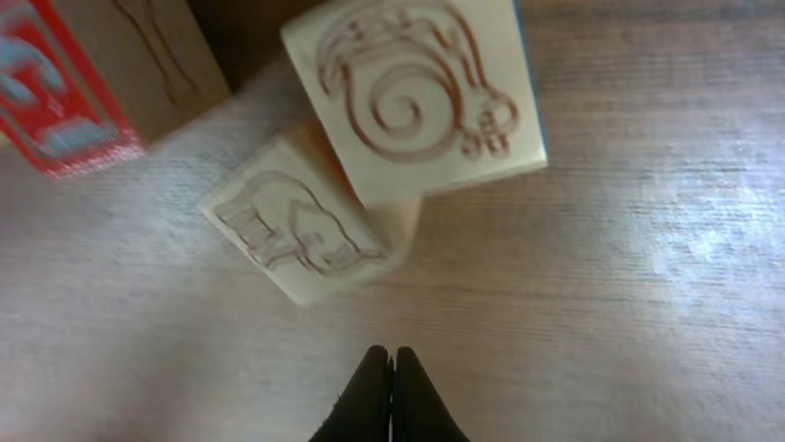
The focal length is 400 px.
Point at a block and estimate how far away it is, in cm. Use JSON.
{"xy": [412, 66], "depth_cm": 5.4}
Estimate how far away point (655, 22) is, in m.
0.070
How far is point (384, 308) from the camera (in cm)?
12.6
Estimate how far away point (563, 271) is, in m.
0.104
